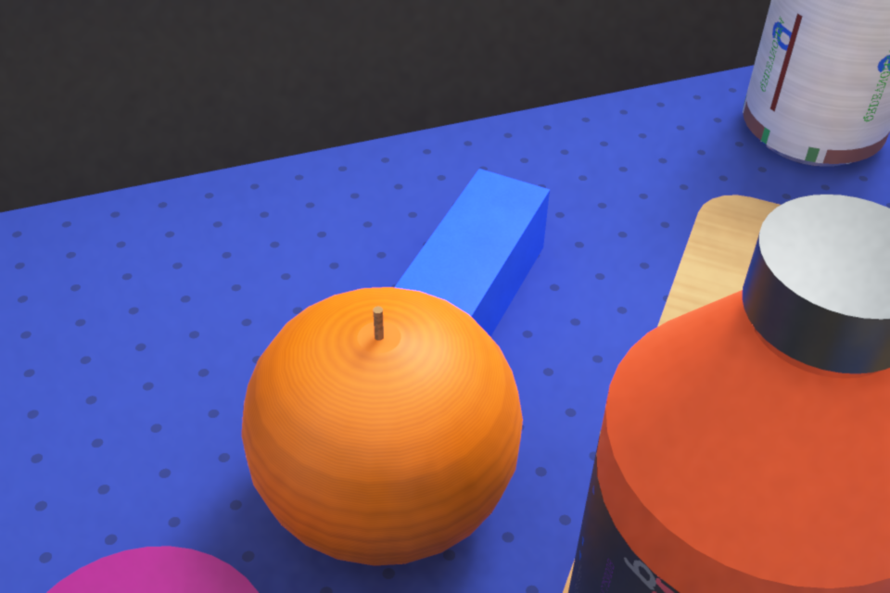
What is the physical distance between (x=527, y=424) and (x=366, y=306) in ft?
0.289

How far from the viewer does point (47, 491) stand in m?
0.319

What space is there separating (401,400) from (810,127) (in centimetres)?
24.8

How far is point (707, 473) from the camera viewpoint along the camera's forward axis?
0.182 meters

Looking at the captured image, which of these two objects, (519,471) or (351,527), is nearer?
(351,527)

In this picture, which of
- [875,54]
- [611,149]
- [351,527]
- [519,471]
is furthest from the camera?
[611,149]

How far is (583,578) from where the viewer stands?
234mm

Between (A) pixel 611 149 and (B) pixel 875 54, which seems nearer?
(B) pixel 875 54

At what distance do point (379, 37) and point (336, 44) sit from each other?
2.5 centimetres

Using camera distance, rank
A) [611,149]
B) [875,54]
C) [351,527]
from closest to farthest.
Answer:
[351,527] → [875,54] → [611,149]

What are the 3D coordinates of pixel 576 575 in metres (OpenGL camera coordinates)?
(0.031, -0.066, -0.243)

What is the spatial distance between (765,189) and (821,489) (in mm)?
273

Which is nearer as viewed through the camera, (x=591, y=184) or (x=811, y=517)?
(x=811, y=517)

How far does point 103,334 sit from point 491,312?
0.138 meters

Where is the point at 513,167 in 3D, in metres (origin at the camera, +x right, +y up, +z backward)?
(0.029, 0.055, -0.436)

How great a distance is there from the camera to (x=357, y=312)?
0.275 meters

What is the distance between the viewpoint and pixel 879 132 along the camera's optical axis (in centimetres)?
42.6

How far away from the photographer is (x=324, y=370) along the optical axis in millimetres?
262

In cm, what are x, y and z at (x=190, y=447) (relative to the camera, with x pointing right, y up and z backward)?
(-8.2, -4.8, -33.1)

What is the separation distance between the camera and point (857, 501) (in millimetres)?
176

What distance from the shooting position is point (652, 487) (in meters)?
0.189

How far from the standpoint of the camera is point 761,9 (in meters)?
0.645
